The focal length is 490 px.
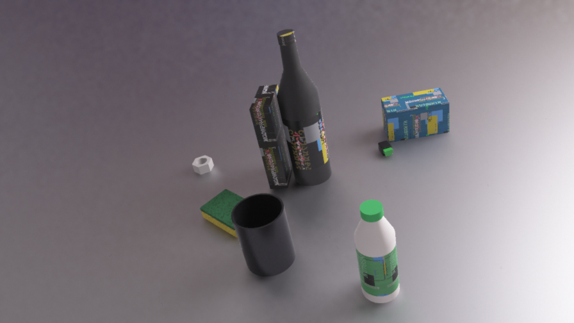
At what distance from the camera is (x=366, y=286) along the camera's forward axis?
27.66 inches

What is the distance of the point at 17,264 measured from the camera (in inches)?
36.77

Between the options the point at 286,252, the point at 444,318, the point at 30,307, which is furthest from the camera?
the point at 30,307

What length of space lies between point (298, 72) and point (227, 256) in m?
0.340

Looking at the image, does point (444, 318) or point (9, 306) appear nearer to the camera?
point (444, 318)

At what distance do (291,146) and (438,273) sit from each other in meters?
0.349

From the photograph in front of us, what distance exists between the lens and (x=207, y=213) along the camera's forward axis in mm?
914

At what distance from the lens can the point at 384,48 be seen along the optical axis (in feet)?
4.658

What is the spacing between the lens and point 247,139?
1149 mm

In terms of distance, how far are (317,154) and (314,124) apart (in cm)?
6.3

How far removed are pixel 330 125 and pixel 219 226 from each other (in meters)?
0.378

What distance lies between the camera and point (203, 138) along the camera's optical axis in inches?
46.96

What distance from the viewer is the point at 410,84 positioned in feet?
3.987

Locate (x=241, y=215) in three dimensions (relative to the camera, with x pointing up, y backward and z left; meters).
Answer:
(-0.087, -0.798, 0.075)

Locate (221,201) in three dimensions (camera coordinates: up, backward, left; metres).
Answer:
(-0.076, -0.933, 0.124)

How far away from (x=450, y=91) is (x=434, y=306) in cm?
61.8

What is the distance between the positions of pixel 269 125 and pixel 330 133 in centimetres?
25.3

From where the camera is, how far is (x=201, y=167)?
1.057m

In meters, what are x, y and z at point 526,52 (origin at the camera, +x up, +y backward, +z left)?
(0.277, -1.240, -0.608)

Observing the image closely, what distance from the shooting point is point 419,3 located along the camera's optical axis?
5.449 ft

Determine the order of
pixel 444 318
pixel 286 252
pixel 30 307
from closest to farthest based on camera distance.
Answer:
pixel 444 318 → pixel 286 252 → pixel 30 307

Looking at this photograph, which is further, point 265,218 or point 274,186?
point 274,186
